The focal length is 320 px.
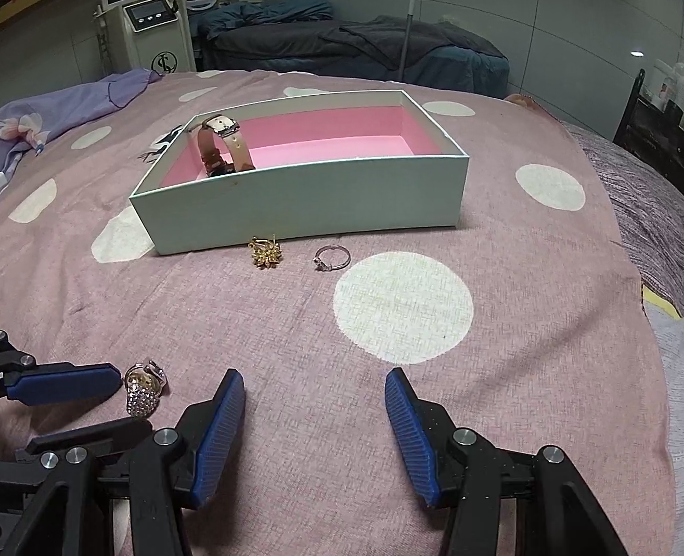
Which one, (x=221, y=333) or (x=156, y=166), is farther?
(x=156, y=166)

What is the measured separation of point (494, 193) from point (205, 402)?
0.764ft

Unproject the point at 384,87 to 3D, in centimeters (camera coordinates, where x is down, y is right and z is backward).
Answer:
(-30.1, 7.3, -43.9)

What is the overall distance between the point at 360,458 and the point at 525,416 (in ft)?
0.23

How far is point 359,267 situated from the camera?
172mm

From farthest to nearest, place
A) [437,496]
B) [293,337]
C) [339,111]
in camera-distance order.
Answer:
[339,111]
[293,337]
[437,496]

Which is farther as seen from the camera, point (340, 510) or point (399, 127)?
point (399, 127)

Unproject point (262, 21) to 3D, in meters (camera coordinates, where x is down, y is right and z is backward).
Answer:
(-1.456, -0.400, -1.327)

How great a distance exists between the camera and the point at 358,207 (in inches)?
7.05

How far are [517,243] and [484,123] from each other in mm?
222

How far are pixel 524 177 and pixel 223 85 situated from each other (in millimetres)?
479

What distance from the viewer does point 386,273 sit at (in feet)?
0.55

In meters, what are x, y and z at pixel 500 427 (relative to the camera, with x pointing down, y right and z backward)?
(0.058, 0.065, -0.107)

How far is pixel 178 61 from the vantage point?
1.12 meters

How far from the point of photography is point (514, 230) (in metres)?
0.19

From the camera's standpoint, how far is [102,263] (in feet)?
0.59

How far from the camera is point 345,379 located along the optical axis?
0.13 m

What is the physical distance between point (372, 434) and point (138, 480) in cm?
8.3

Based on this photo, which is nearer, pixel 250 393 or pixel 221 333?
pixel 250 393

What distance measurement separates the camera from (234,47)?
1214 mm

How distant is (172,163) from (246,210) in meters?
0.10

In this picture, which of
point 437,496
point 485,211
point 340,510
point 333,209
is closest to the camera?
point 437,496

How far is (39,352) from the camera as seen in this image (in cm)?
12.6
